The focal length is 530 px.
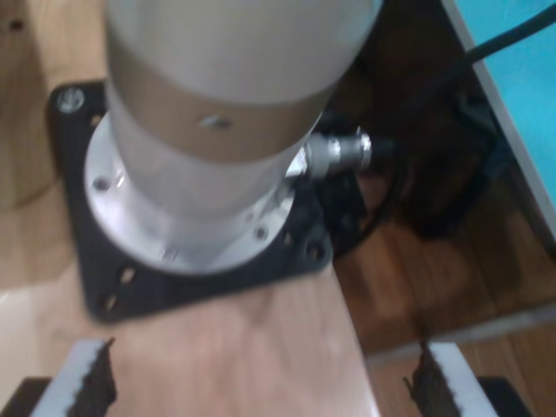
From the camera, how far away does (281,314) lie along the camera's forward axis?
0.31 m

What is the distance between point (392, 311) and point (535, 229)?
442 millimetres

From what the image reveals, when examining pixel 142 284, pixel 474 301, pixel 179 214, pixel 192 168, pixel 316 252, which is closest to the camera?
pixel 192 168

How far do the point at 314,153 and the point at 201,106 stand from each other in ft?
0.46

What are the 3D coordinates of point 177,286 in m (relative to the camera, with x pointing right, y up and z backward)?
(-0.057, -0.041, -0.298)

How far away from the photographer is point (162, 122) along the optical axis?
0.19 metres

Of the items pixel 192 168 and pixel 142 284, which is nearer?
pixel 192 168

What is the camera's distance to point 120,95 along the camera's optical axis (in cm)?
19.5

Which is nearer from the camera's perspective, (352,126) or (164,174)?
(164,174)

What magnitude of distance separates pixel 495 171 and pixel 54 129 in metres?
1.02

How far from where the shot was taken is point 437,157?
1.25m

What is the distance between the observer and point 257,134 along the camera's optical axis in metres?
0.19

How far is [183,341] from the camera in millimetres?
293

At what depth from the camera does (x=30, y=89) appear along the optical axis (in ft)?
1.05

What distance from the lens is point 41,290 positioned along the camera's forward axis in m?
0.28

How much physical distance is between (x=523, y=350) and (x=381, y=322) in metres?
0.34

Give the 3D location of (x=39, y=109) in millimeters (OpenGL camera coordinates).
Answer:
(-142, 61, -318)

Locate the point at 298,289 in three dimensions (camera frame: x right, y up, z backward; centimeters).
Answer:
(1.2, -4.7, -32.1)

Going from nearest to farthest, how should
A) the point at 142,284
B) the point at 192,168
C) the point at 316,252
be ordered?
the point at 192,168, the point at 142,284, the point at 316,252

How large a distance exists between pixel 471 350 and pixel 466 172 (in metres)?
0.39

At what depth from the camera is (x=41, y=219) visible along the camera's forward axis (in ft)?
0.97

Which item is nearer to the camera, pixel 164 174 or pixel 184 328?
pixel 164 174

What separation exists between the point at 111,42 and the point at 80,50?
0.18m
